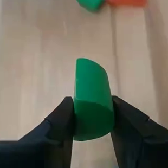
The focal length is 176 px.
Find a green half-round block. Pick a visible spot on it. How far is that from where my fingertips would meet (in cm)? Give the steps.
Where the fingertips would meet: at (87, 108), depth ≈ 11.0 cm
Green half-round block: at (91, 93), depth ≈ 8.8 cm
Ahead = object depth − fingertip depth = 8.8 − 11.0 = -2.2 cm
Right of the fingertips ≈ 0.0 cm
Down from the fingertips ≈ -1.1 cm
Straight-line distance = √(ahead² + right² + down²) = √((-2.2)² + 0.0² + (-1.1)²) = 2.5 cm
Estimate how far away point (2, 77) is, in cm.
27.4
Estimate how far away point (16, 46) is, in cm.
28.3
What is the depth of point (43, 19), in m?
0.29
